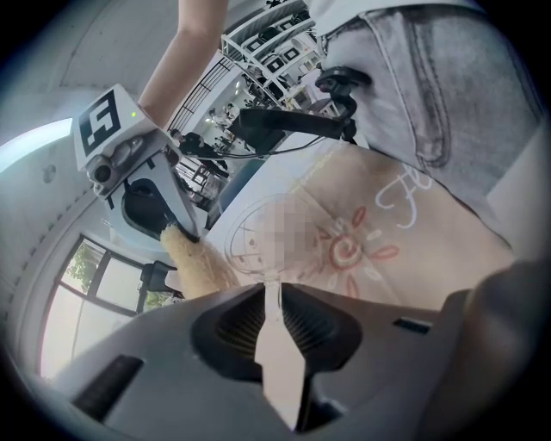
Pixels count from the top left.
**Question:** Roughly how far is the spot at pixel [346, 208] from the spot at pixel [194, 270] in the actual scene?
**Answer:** around 189 millimetres

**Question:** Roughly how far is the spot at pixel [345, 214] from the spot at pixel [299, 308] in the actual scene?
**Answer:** around 135 millimetres

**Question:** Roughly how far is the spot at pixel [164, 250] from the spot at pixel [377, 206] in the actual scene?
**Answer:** around 239 millimetres

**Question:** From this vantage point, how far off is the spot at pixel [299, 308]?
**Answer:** around 75 millimetres

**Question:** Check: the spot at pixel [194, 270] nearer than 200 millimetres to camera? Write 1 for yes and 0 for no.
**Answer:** 1

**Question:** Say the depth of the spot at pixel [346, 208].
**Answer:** around 164 millimetres

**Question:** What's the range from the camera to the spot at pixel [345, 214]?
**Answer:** around 161 millimetres

